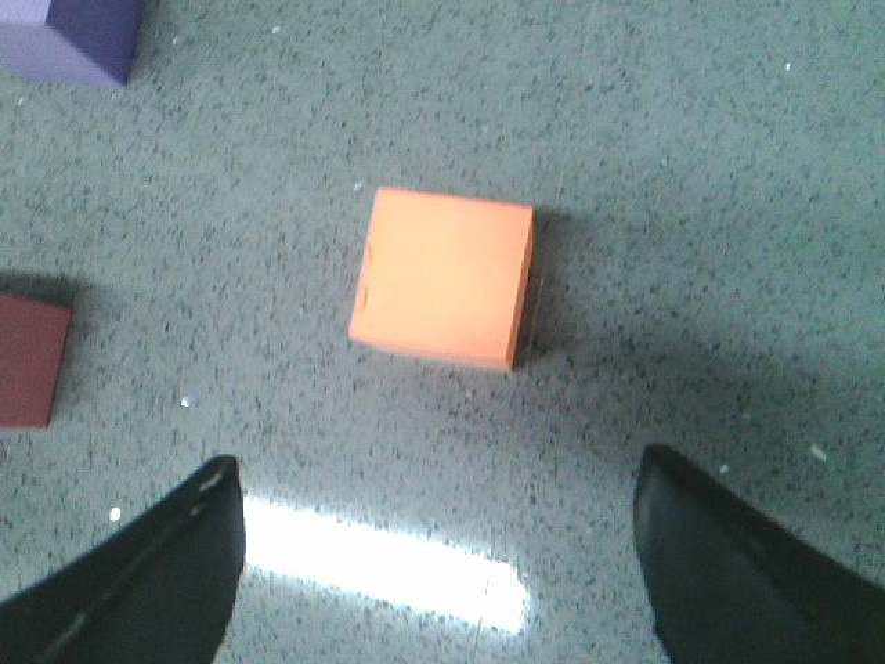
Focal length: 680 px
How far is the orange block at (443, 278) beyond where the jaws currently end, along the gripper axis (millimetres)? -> About 143 millimetres
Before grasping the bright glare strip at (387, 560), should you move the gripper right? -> No
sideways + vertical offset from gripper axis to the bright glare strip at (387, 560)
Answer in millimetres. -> Left by 26 millimetres, down by 134 millimetres
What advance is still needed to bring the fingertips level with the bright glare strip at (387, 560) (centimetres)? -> About 14.4 centimetres
